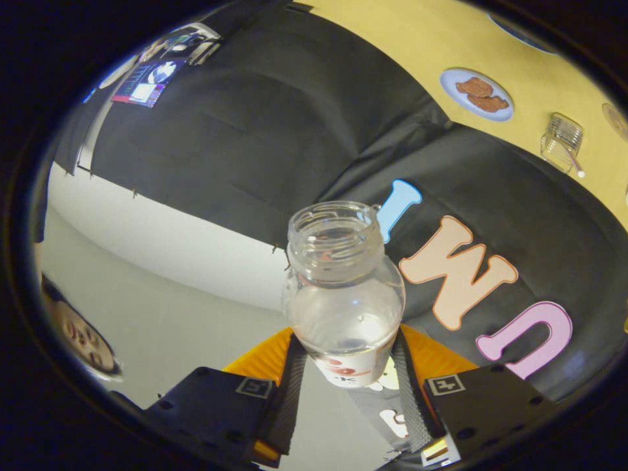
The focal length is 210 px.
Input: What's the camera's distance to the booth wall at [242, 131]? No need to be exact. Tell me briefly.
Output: Somewhere near 95 cm.
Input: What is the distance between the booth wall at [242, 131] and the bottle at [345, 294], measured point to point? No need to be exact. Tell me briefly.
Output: approx 115 cm
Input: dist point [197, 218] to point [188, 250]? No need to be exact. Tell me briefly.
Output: About 42 cm.
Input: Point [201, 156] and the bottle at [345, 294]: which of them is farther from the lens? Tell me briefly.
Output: Farther: point [201, 156]
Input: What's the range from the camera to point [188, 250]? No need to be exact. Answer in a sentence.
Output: The camera is 163 cm from point [188, 250].
